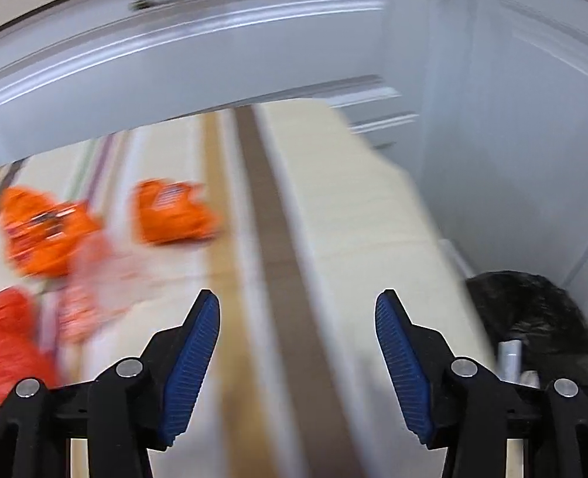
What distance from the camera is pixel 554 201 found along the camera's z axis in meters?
0.422

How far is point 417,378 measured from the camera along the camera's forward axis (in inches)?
3.12

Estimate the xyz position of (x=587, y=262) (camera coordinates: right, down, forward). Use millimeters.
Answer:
(414, 44, 386)

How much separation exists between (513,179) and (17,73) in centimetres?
75.3

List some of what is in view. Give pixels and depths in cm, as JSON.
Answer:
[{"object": "striped tablecloth", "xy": [338, 204], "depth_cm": 24.9}]

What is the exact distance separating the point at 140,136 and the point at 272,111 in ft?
0.456

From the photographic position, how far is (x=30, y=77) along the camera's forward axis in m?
0.354

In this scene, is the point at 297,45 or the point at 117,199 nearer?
the point at 117,199

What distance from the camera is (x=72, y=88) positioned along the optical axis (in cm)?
39.2

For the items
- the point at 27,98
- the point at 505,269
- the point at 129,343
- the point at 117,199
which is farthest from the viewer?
the point at 505,269

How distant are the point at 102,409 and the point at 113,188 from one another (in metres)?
0.261

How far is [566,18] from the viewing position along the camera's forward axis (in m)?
0.282

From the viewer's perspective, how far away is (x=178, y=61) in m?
0.427

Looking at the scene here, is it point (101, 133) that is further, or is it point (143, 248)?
point (101, 133)

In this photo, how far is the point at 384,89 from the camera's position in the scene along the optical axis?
0.579 m

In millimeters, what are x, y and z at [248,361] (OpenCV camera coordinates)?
(-23, 63, 176)

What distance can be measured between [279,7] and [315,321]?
42.7cm

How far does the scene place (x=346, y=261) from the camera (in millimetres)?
215
